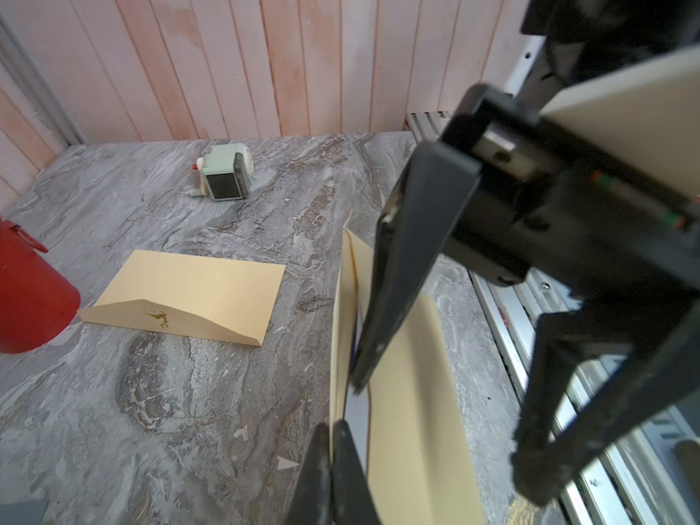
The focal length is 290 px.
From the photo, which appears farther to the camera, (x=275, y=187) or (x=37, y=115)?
(x=37, y=115)

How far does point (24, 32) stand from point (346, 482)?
80.5cm

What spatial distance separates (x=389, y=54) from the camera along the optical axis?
566 millimetres

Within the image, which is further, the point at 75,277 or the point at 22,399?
the point at 75,277

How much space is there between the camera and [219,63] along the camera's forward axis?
0.55 meters

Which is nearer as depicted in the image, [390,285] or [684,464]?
[390,285]

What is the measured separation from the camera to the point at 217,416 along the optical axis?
26.9cm

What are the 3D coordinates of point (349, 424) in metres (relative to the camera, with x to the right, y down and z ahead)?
(0.000, 0.053, 0.101)

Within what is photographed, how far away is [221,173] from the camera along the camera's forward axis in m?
0.43

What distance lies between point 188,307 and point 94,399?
0.384 ft

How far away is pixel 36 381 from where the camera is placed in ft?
0.93

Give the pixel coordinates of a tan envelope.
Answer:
(414, 410)

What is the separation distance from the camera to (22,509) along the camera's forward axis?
222 mm

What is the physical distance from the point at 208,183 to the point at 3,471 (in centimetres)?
35.5

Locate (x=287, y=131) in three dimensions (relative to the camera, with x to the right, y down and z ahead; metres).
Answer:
(-0.138, -0.266, 0.638)

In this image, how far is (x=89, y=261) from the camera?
38.7 centimetres

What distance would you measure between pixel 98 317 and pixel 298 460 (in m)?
0.27

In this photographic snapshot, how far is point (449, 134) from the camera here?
10.6cm
